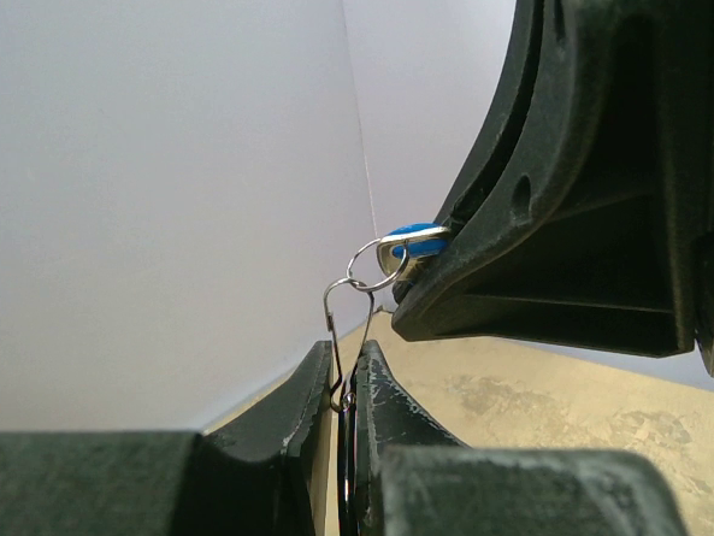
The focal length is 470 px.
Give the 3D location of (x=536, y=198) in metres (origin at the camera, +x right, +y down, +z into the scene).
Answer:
(0.031, -0.012, 0.079)

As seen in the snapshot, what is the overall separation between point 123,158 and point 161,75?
0.12 m

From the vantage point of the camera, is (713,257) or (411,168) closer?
(713,257)

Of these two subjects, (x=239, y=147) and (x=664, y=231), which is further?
(x=239, y=147)

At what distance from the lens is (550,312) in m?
0.13

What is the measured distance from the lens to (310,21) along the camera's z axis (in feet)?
2.51

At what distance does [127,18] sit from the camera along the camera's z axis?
569 mm

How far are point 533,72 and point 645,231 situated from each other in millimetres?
43

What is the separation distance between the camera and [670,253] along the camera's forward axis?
0.08 m

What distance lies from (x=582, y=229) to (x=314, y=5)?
79.8cm

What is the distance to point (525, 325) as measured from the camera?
135 millimetres

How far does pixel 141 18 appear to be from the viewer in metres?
0.58

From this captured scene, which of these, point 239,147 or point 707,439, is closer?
point 707,439

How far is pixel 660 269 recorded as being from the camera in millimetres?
100

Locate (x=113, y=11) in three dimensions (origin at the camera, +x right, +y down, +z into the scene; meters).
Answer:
(-0.286, -0.302, 0.558)

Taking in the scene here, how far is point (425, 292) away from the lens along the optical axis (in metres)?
0.13

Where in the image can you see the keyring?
[329, 311]

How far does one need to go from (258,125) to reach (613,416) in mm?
636
